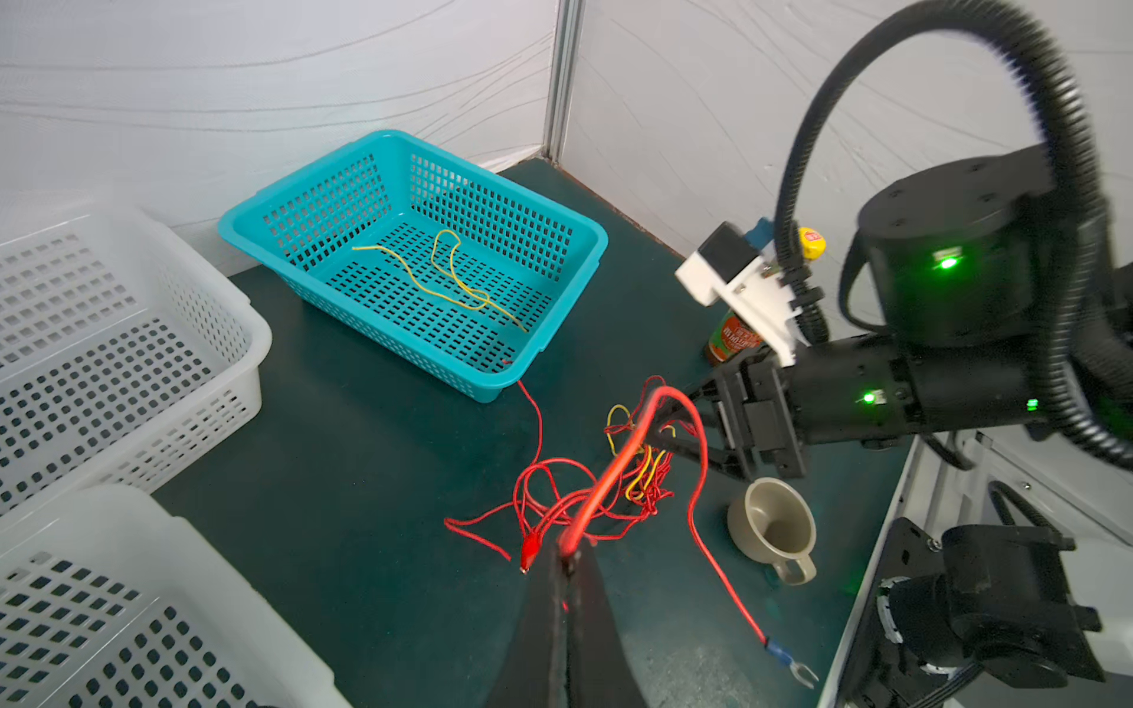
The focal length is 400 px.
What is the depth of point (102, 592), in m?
0.271
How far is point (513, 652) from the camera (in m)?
0.065
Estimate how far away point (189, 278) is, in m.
0.371
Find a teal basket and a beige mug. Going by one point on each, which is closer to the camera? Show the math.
Teal basket: pixel (387, 190), depth ≈ 56.6 cm
Beige mug: pixel (785, 541), depth ≈ 37.8 cm
Depths: 37.8 < 56.6
Answer: beige mug
